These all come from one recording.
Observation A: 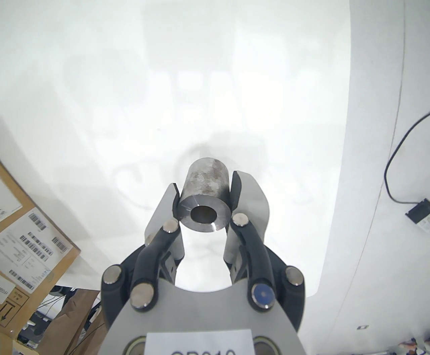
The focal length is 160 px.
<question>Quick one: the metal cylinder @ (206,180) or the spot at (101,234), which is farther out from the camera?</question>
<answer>the spot at (101,234)</answer>
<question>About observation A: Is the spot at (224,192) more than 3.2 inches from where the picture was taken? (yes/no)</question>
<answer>yes</answer>
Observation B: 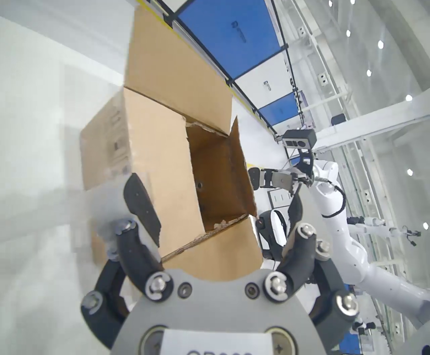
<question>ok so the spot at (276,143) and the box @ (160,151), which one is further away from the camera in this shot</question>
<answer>the spot at (276,143)</answer>
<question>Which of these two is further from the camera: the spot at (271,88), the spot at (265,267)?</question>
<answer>the spot at (271,88)</answer>
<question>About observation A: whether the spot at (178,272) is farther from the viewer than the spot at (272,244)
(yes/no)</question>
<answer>yes</answer>
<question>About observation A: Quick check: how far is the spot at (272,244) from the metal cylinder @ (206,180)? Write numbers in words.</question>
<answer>seven inches</answer>
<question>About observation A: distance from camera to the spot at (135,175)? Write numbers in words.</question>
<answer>eight inches</answer>
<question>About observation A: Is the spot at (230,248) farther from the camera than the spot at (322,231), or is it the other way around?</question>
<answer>the spot at (322,231)</answer>
